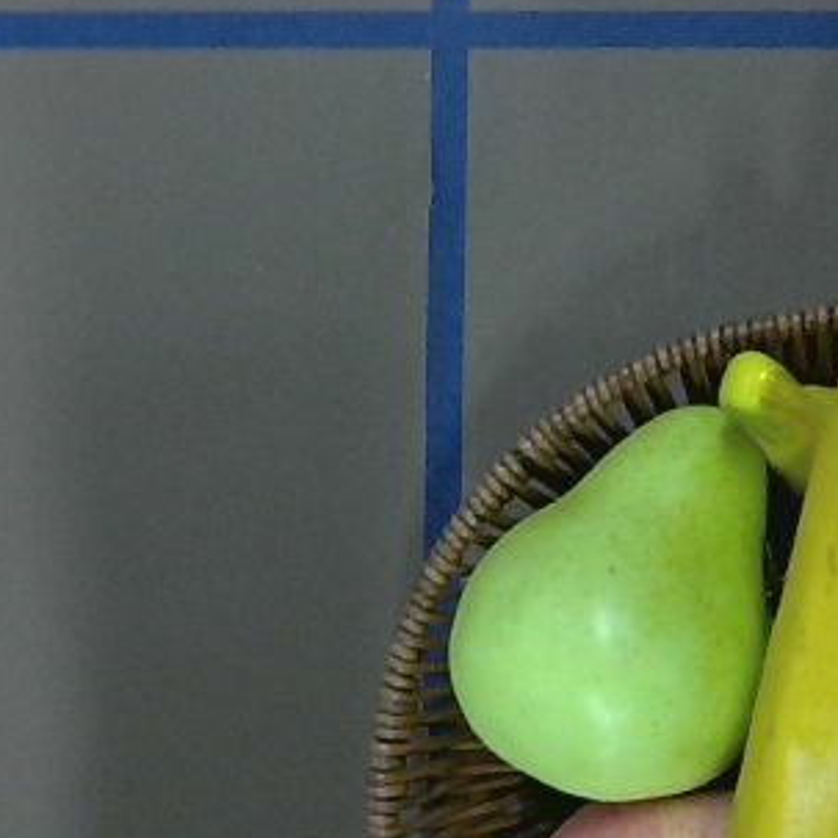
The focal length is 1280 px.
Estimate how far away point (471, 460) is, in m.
0.341
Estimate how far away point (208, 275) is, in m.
0.343
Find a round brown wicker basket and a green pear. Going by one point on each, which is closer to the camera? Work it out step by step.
Round brown wicker basket: at (413, 781), depth ≈ 30.9 cm
Green pear: at (612, 612), depth ≈ 26.1 cm
Compare the depths: 26.1 < 30.9
Closer: green pear
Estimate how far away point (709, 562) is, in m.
0.273
